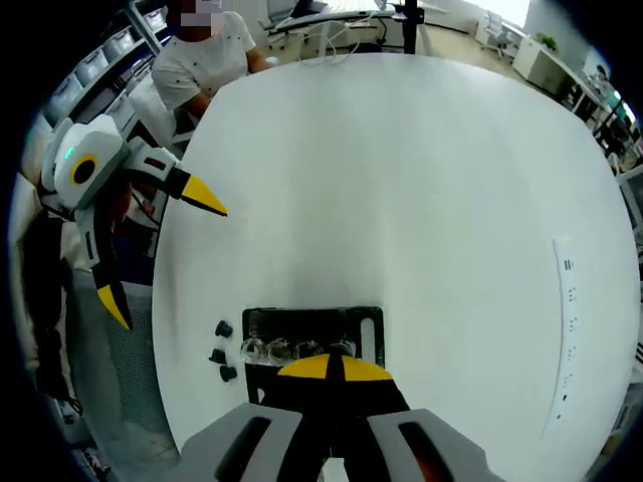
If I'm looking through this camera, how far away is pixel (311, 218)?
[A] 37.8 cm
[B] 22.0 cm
B
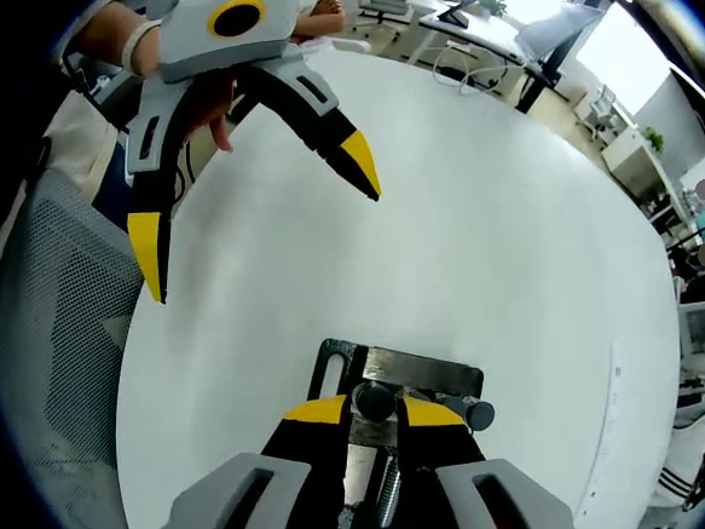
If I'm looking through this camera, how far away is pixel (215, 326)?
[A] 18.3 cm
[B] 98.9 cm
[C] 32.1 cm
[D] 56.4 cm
A
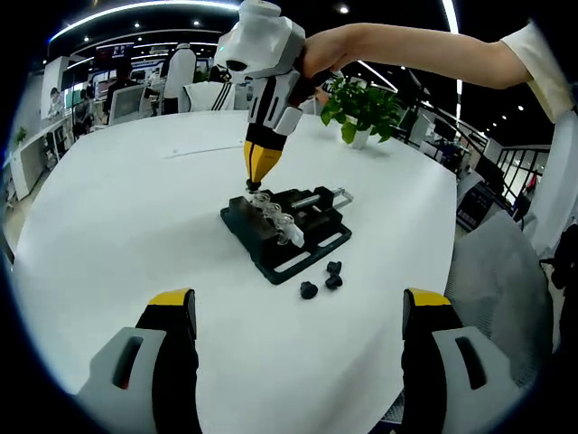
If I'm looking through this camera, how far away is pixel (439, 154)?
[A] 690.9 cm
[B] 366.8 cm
B
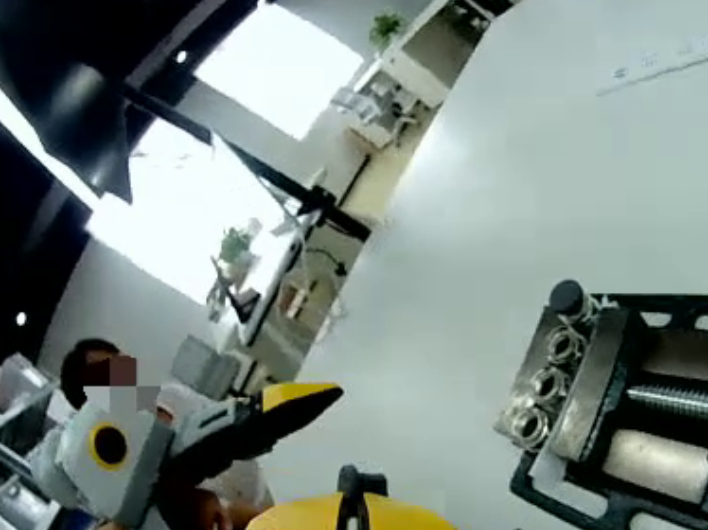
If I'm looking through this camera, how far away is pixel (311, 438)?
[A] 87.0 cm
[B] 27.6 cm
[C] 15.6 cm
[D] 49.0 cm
D
